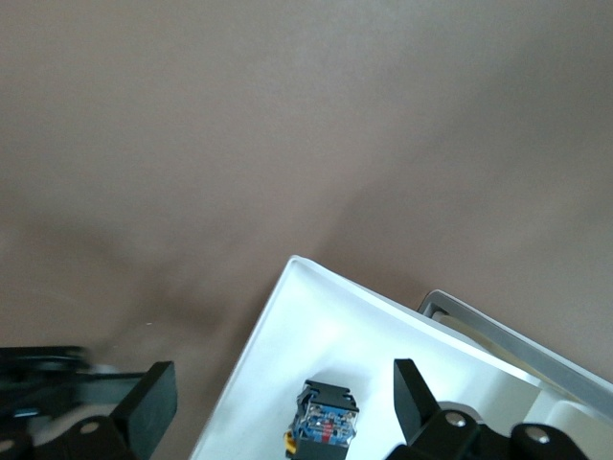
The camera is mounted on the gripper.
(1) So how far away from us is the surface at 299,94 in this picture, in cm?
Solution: Approximately 30.8 centimeters.
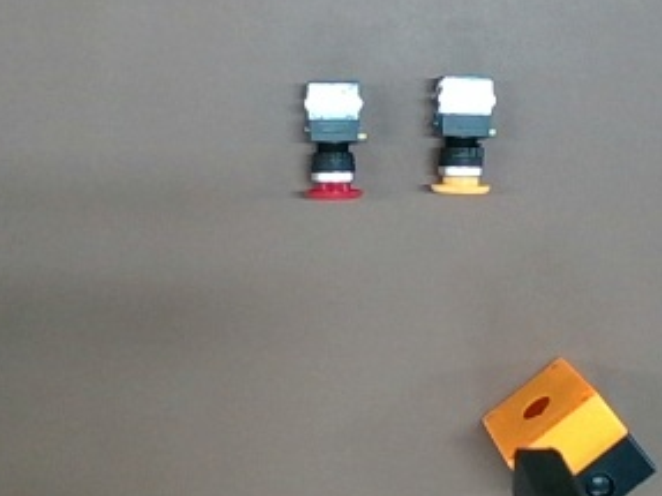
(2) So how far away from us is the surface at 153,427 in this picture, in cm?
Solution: Approximately 63.1 centimeters.
